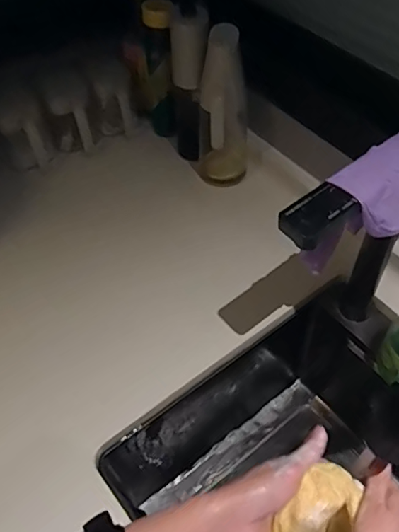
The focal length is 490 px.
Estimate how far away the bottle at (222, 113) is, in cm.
78.5
